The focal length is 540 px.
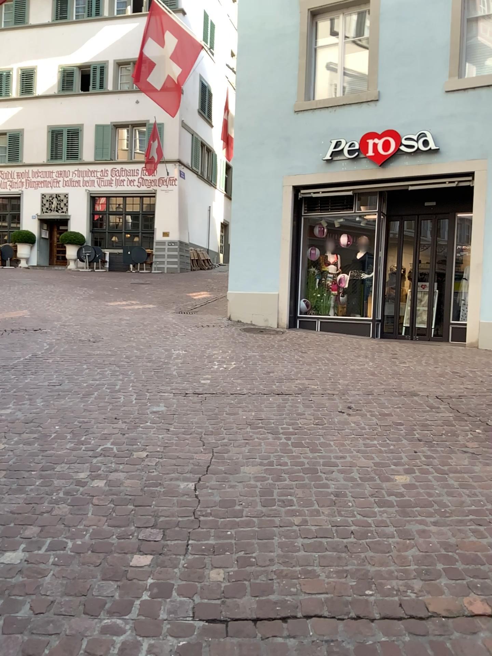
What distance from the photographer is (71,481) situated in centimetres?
310

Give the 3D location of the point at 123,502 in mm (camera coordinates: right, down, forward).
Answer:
(-658, 934, 2885)

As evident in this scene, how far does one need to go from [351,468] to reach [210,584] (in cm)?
137

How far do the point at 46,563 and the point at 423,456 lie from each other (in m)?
2.34

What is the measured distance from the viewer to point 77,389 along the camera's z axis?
4820 mm

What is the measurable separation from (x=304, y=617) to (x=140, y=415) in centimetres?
247

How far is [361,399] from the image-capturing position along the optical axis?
4750 mm

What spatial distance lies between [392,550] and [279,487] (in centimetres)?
79

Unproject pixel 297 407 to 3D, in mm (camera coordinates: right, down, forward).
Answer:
(420, 681, 4555)

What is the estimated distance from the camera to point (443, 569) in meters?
2.35

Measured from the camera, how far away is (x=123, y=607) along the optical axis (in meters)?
2.09

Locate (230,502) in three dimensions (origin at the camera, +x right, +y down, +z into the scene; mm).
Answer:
(-88, 947, 2924)

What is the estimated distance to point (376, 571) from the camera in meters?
2.33

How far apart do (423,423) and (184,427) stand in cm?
181

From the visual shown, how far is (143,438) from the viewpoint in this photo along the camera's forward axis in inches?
149

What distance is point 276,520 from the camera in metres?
2.75

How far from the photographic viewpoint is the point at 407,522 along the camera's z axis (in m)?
2.72
